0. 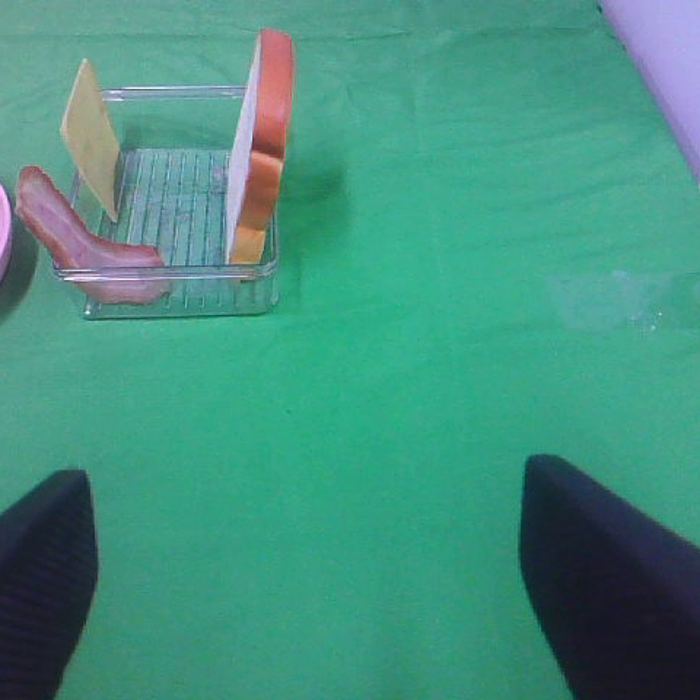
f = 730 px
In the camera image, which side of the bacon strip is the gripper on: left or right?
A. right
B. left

A. right

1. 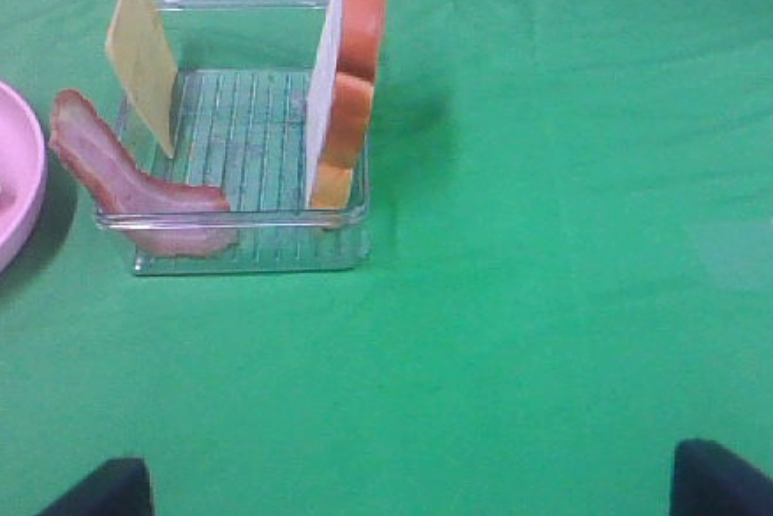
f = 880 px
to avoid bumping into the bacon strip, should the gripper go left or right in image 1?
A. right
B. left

A. right

